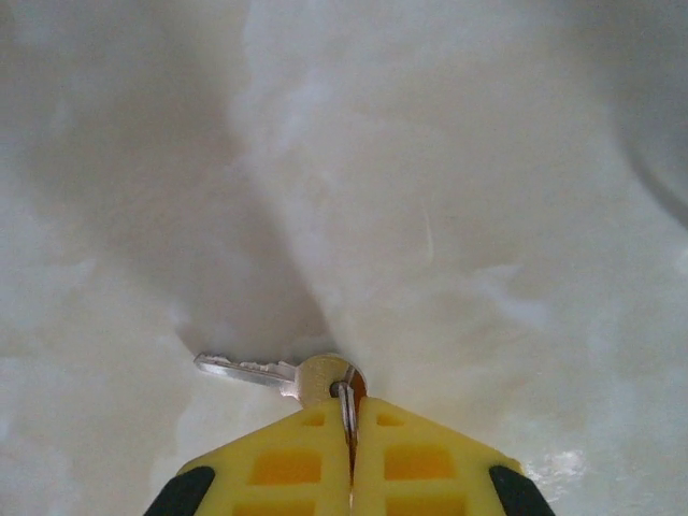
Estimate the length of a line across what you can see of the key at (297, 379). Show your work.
True size: about 3.3 cm
Endpoints: (226, 376), (365, 382)
Size in the image = sqrt((365 - 226)^2 + (382 - 376)^2) = 139 px
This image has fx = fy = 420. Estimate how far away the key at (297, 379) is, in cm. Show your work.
Distance = focal length * true size / size in the image = 420 * 3.3 / 139 = 10.0 cm
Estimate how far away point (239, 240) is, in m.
0.09
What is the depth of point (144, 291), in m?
0.10
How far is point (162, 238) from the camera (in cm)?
9.6
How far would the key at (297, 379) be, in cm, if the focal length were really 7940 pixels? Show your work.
Distance = focal length * true size / size in the image = 7940 * 3.3 / 139 = 188.5 cm
